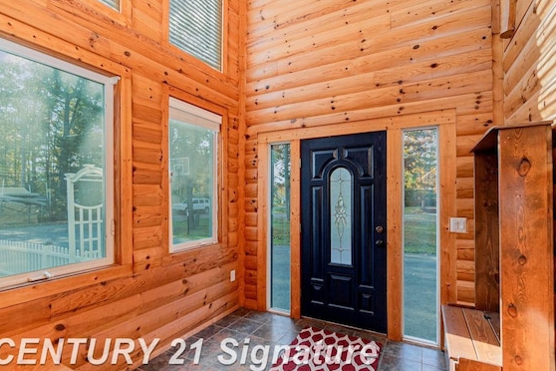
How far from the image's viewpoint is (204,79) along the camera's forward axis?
3114 millimetres

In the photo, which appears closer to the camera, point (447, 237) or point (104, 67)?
point (104, 67)

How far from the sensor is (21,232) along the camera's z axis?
174 centimetres

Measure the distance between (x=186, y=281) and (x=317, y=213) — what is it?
60.9 inches

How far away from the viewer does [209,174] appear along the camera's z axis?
10.7 feet

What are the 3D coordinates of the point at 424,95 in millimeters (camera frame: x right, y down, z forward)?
(1354, -831, 2784)

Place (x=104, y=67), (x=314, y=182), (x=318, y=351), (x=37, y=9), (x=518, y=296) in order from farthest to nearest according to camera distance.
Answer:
(x=314, y=182), (x=318, y=351), (x=104, y=67), (x=37, y=9), (x=518, y=296)

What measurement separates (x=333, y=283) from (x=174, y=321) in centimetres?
166

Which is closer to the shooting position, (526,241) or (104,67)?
(526,241)

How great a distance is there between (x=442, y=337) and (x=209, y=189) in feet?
8.81

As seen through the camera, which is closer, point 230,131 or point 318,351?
point 318,351

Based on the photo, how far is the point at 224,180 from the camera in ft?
11.1

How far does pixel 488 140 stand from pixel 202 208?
2.56 m

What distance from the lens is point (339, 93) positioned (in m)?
3.15

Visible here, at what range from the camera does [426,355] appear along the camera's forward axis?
253 centimetres

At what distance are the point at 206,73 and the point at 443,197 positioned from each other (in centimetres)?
266

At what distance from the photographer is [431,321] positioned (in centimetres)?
275

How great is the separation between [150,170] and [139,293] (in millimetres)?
1041

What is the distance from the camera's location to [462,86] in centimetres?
266

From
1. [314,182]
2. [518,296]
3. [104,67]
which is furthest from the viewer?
[314,182]

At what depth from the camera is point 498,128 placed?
61.2 inches

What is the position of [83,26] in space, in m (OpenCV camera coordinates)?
(-1.37, -1.11, 2.02)

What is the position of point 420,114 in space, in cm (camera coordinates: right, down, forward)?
(132, -66, 279)
